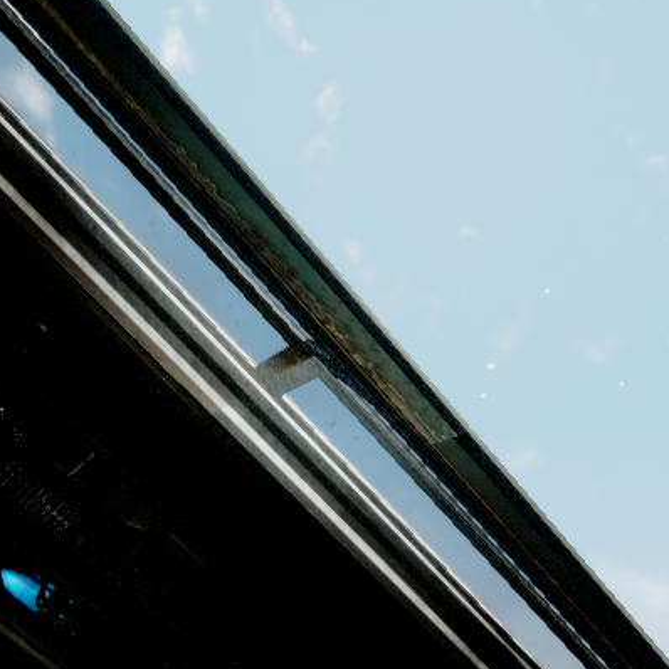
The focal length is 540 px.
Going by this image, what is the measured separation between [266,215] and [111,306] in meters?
2.03

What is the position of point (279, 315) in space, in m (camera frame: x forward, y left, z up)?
(2.32, 0.24, 0.08)

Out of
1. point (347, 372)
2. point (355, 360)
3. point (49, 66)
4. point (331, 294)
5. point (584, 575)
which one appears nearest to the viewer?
point (331, 294)

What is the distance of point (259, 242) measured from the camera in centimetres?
108

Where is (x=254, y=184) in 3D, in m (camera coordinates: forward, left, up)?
(1.01, 0.15, 0.28)

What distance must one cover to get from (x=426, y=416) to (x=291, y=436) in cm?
176

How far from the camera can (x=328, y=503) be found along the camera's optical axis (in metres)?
3.10

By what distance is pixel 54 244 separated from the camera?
2.65 metres

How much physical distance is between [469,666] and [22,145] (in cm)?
404

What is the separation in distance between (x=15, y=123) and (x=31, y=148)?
11 centimetres

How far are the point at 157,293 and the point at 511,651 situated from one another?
2983mm

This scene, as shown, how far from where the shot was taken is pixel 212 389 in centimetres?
287

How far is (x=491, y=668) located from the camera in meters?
3.51

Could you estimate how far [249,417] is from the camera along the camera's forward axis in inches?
114

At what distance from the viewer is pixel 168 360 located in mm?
2863

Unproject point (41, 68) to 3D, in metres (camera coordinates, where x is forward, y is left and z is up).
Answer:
(2.09, 1.16, 1.05)

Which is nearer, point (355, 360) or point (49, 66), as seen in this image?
point (355, 360)

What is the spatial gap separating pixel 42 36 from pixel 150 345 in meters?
1.69

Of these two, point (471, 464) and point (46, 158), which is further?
point (46, 158)

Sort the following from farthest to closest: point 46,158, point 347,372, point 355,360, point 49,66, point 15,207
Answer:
1. point 15,207
2. point 46,158
3. point 49,66
4. point 347,372
5. point 355,360

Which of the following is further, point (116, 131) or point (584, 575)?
point (116, 131)

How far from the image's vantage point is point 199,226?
7.21 feet

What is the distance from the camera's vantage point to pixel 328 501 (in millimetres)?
3090
